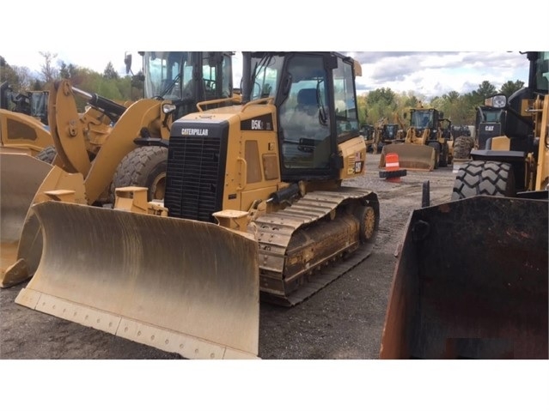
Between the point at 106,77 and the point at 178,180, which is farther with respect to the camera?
the point at 106,77

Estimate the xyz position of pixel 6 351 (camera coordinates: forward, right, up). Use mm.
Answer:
(3756, -2190, -1193)

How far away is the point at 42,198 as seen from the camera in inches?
200

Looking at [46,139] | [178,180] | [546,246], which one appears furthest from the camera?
[46,139]

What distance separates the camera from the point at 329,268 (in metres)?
5.57

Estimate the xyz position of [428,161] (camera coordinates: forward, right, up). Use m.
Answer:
(18.30, 6.12, 1.74)

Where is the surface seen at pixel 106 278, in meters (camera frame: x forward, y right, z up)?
(4.16, -1.52, -0.66)

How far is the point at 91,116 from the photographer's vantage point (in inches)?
270

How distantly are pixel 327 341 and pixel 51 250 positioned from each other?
2.85 m

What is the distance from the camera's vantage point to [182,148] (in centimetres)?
494

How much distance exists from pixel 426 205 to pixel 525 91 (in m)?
1.98

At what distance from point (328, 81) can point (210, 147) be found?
190 cm

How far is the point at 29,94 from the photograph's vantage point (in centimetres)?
1291

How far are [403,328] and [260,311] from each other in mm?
1886

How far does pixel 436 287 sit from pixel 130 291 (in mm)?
2509

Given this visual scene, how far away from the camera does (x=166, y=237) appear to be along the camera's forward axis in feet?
12.7

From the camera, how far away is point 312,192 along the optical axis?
5.87 metres

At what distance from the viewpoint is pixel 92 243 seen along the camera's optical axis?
14.2ft

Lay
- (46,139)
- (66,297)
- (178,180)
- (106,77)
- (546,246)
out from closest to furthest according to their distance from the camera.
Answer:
(546,246)
(66,297)
(178,180)
(46,139)
(106,77)

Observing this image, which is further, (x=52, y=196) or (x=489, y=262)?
(x=52, y=196)

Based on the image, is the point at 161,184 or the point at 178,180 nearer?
the point at 178,180

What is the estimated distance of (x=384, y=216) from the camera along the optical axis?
8.99 m

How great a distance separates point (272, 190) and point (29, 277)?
297 centimetres
